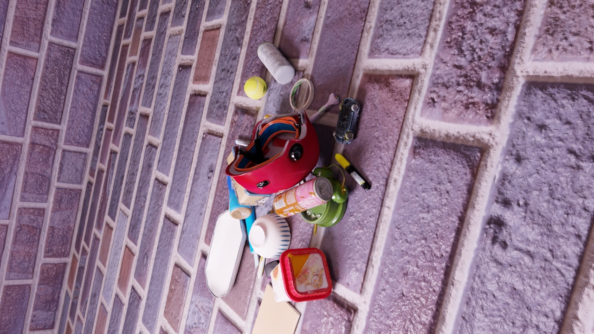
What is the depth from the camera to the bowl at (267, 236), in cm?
109.9
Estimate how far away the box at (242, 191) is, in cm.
119.9
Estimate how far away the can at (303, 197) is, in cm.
94.1
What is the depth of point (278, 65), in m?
1.162
